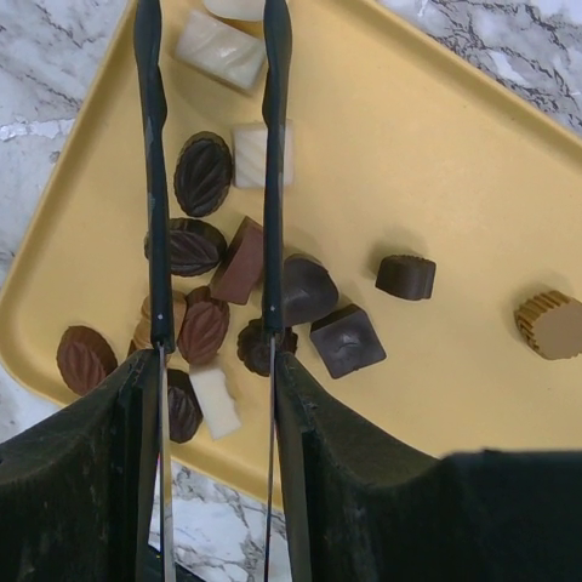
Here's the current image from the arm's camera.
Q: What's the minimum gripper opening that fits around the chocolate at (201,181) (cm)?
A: around 2.3 cm
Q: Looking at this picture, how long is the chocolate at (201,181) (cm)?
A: around 3.4 cm
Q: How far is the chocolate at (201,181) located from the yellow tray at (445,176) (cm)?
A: around 10.5 cm
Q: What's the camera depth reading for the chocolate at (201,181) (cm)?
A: around 21.6 cm
